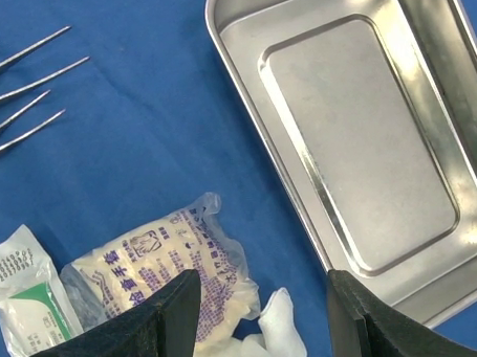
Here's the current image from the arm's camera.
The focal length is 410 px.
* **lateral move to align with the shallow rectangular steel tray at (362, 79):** 6.7 centimeters right
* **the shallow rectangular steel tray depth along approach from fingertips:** 18.5 centimeters
